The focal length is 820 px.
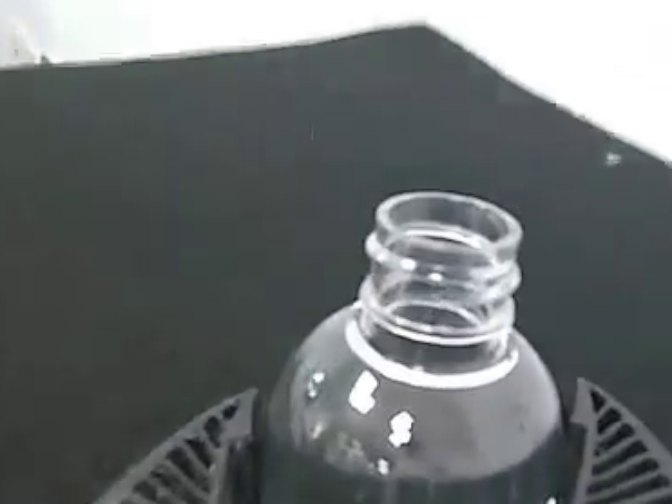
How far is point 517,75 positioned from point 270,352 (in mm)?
323

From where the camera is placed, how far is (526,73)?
1.632 ft

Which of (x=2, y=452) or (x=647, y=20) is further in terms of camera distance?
(x=647, y=20)

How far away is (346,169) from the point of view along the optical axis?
1.103 ft

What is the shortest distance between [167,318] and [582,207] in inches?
6.99

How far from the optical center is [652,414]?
24.0cm

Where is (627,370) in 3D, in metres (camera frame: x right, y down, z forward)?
(0.092, 0.037, 0.255)

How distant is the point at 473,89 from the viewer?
16.55 inches

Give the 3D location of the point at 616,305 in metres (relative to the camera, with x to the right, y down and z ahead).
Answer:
(0.097, 0.019, 0.282)

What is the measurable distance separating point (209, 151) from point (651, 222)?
0.595 ft

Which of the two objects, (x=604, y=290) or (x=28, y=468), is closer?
(x=28, y=468)

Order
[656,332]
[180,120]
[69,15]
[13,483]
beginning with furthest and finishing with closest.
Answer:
1. [69,15]
2. [180,120]
3. [656,332]
4. [13,483]

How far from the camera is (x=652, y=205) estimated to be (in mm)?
342

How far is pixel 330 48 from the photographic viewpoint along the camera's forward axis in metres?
0.443

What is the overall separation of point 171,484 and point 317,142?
10.28 inches

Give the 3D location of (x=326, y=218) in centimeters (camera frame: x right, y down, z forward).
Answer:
(-0.3, -1.2, 30.3)

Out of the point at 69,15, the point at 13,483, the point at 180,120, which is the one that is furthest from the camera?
the point at 69,15

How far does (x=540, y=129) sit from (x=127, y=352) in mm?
237

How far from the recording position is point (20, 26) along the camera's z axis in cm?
128.0

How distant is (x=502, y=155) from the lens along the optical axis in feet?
1.194

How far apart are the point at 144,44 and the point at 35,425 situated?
780mm

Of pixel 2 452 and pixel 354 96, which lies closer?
pixel 2 452

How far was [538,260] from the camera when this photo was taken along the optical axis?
0.298m
